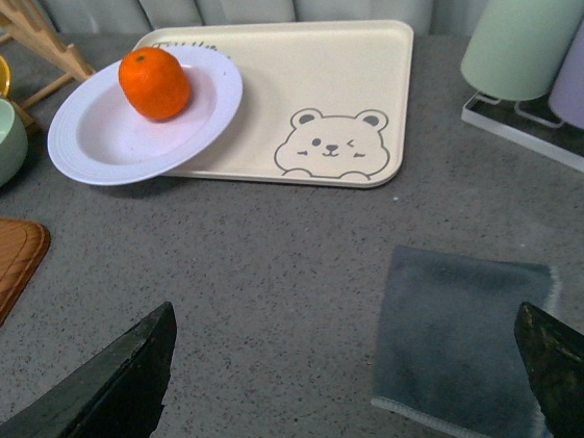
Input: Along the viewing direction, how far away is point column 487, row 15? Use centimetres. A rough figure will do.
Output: approximately 32 cm
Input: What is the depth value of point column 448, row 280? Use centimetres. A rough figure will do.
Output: approximately 31 cm
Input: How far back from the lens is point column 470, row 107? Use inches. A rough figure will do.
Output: approximately 16 in
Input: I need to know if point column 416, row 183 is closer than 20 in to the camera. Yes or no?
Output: yes
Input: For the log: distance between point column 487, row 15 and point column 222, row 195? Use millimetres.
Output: approximately 280 mm
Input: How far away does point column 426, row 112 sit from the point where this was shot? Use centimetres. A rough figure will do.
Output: approximately 43 cm
